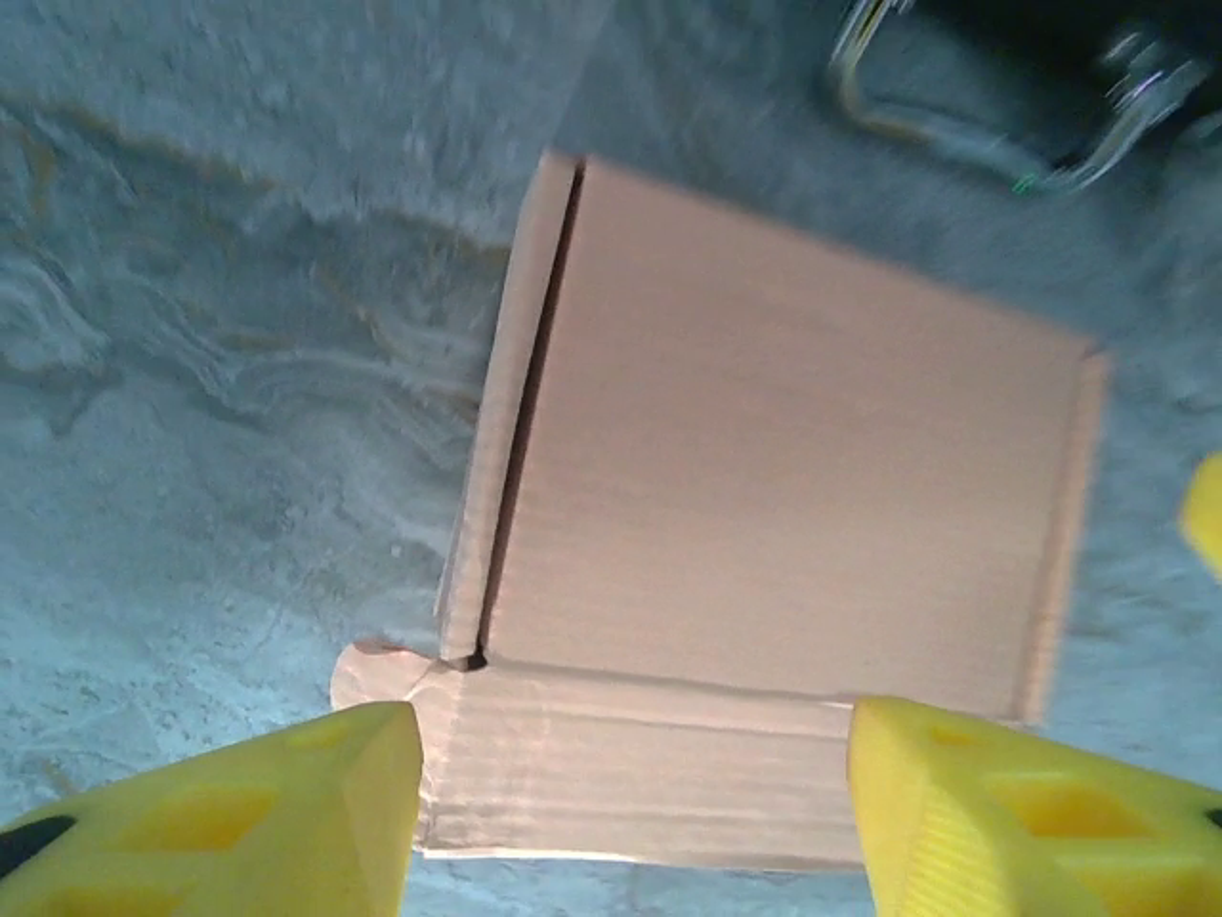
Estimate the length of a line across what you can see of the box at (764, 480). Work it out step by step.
True size ≈ 14.0 cm
Opposite edges: (627, 859), (848, 252)
Apparent size = √((848 - 627)² + (859 - 252)²) = 646 px
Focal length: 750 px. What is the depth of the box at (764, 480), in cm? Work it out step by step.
Depth = focal length × true size / apparent size = 750 × 14.0 / 646 = 16.3 cm
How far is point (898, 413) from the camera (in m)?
0.174
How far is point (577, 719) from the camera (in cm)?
15.1
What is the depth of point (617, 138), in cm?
19.4
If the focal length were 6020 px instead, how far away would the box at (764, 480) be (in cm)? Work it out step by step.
Depth = focal length × true size / apparent size = 6020 × 14.0 / 646 = 130.5 cm
